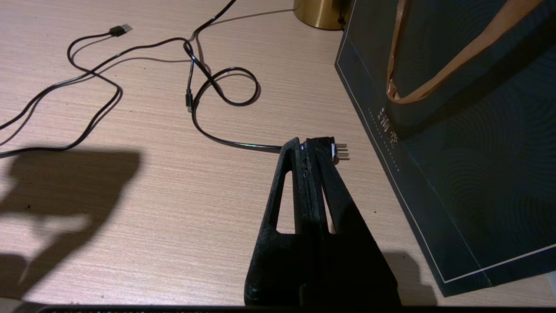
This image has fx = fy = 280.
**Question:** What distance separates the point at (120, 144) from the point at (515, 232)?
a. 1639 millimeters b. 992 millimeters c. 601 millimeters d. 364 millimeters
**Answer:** d. 364 millimeters

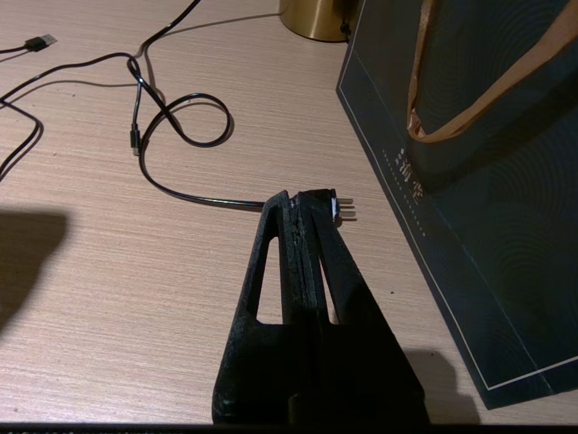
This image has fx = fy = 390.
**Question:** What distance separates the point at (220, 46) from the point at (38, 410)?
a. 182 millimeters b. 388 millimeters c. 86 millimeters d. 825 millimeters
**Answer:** b. 388 millimeters

